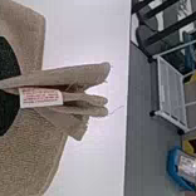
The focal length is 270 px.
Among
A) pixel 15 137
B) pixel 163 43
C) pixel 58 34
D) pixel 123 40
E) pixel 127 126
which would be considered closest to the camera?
pixel 15 137

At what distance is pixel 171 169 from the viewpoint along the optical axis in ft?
6.43

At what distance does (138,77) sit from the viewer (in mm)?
2118

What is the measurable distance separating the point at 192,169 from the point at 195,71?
2.961 ft

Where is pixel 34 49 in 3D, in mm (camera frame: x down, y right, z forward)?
(-63, -81, 353)

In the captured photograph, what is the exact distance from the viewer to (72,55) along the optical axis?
42.2 centimetres

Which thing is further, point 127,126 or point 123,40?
point 127,126

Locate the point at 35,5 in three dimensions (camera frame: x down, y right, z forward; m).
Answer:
(-0.136, -0.091, 0.400)

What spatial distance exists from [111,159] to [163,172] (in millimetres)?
1679

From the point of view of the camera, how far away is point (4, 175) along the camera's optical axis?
0.28 meters

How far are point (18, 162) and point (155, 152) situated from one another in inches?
69.57

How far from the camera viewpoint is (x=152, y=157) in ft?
6.29

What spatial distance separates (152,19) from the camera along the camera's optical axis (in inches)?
99.35

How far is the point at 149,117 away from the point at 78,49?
1.67 metres

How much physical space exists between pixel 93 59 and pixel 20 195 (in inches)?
9.64

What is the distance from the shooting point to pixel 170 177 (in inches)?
78.68

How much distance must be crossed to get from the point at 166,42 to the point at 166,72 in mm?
433

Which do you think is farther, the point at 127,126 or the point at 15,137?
the point at 127,126

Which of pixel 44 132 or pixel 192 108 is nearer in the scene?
pixel 44 132

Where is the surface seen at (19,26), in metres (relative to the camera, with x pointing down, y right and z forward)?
(-0.091, -0.099, 0.348)

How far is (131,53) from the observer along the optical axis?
213.5 centimetres

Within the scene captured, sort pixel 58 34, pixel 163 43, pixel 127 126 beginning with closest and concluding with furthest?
pixel 58 34 → pixel 127 126 → pixel 163 43

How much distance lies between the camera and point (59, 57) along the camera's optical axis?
40.2cm
